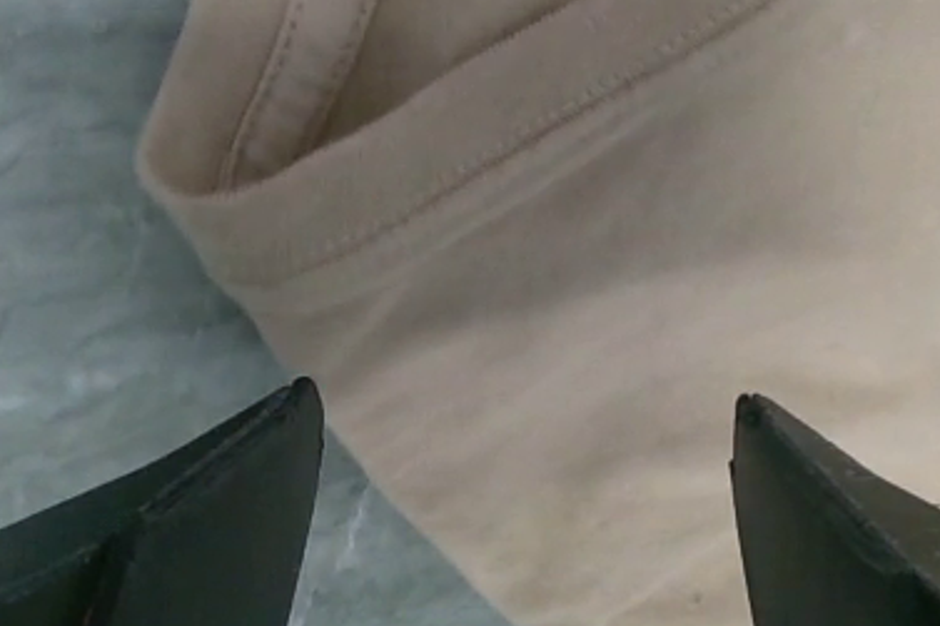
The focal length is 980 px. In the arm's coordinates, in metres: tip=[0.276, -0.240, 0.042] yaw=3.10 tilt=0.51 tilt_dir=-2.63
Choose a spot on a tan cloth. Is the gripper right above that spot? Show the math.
Tan cloth: pixel (873, 58)
Going straight down, the gripper lands at: (473, 331)
Error right in the image ≈ 0.070 m
Error up in the image ≈ 0.040 m
Image right, in the arm's axes = (cos(yaw), sin(yaw)) = (cos(3.10), sin(3.10)) = (-0.999, 0.042)
Image up, in the arm's axes = (-sin(yaw), cos(yaw)) = (-0.042, -0.999)
Move = error right × image right + error up × image up = 0.070 × (-0.999, 0.042) + 0.040 × (-0.042, -0.999) = (-0.072, -0.037) m
New position = tip + move = (0.276, -0.240) + (-0.072, -0.037) = (0.204, -0.277) m
Distance to move = √((-0.072)² + (-0.037)²) = 0.081 m
Lined up (within 0.02 m)? 0.081 ≥ 0.02, so no
